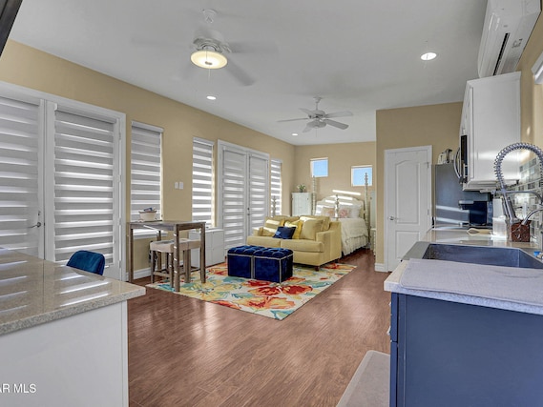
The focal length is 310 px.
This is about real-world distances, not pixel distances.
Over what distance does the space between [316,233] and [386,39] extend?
3.21 metres

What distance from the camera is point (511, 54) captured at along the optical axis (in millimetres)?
2445

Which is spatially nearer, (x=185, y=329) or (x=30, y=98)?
(x=185, y=329)

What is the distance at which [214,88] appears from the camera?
459cm

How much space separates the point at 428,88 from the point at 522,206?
2677 mm

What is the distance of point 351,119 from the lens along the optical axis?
619cm

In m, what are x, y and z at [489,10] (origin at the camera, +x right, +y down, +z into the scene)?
(1.56, -1.38, 2.22)

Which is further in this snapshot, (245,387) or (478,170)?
(478,170)

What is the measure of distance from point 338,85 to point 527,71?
8.19 feet

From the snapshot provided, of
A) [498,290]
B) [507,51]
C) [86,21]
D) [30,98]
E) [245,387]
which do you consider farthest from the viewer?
[30,98]

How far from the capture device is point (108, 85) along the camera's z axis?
4.20m

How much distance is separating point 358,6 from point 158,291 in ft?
12.4

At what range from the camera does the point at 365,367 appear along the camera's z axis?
7.21ft

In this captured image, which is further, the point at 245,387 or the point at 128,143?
the point at 128,143

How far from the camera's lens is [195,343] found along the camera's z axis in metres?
2.56

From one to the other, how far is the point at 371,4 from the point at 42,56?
355 centimetres

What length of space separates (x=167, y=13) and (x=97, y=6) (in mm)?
572

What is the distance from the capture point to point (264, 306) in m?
3.44

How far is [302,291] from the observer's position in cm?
404

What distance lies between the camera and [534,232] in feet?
6.72

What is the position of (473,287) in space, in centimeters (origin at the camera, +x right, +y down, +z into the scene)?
(59, 25, 91)

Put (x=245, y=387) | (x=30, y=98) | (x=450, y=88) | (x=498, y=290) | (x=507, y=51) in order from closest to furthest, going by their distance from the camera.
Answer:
(x=498, y=290) < (x=245, y=387) < (x=507, y=51) < (x=30, y=98) < (x=450, y=88)

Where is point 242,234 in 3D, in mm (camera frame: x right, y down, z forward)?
(-627, 690, 6855)
